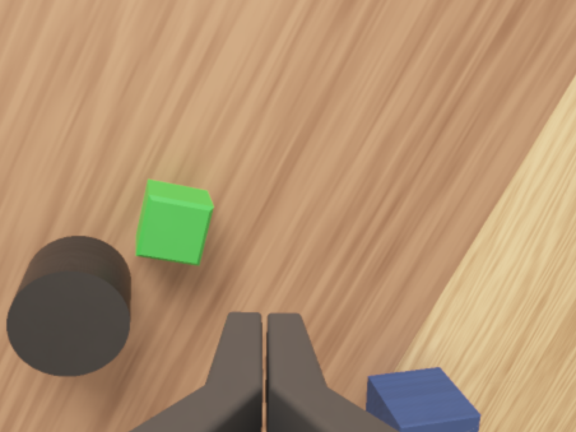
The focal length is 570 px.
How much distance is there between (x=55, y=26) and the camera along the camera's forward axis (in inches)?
7.67

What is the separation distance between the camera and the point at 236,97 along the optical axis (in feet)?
0.72

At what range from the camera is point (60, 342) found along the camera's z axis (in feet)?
0.65

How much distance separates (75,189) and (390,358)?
0.534 feet

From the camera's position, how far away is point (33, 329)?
194mm

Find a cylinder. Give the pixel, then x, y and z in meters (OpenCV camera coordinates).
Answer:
(72, 307), at (-0.074, 0.031, 0.195)

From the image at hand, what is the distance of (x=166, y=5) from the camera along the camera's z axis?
20.2cm

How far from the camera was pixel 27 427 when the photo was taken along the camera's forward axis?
242 mm

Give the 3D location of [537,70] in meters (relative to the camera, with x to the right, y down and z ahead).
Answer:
(0.105, -0.061, 0.246)

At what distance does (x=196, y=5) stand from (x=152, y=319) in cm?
12.7

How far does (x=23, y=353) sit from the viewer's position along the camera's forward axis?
196 mm

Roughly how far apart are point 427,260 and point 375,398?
68 millimetres

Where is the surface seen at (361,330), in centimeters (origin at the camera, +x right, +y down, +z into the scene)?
(3.3, 5.3, 26.7)

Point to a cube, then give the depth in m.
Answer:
(173, 223), 0.204 m

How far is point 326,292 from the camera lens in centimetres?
25.6
